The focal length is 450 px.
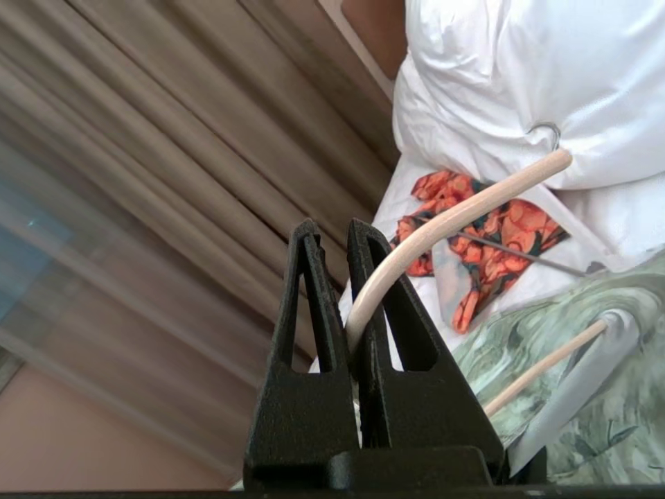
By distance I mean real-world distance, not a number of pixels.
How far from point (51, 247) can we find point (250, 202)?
2.195ft

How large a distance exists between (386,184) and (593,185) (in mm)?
1214

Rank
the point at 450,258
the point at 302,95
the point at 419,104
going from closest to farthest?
the point at 450,258 < the point at 419,104 < the point at 302,95

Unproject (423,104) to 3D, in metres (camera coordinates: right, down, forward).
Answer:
(0.216, -0.346, 1.071)

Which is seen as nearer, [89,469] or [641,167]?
[641,167]

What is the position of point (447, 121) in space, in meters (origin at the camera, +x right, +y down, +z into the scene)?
(0.250, -0.280, 0.981)

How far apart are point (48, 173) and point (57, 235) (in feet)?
0.648

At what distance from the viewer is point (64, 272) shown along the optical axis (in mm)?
1308

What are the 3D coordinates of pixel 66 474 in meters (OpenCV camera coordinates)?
(-0.792, 0.669, 1.249)

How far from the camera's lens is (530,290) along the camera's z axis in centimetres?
76.7

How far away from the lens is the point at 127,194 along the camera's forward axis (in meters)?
1.350

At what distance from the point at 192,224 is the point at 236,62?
0.683 metres

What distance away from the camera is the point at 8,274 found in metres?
1.226

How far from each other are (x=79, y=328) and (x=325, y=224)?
959 millimetres

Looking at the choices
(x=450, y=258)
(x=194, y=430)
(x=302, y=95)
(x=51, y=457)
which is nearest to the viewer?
(x=450, y=258)

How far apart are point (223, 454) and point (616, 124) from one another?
147.7 centimetres

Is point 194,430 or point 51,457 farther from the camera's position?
point 194,430

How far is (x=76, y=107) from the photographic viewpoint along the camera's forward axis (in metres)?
1.303

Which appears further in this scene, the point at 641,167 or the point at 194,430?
the point at 194,430

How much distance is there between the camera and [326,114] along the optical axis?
1.884 m

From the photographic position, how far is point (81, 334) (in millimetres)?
1314

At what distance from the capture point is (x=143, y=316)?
56.16 inches

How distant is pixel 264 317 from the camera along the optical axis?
1635 millimetres
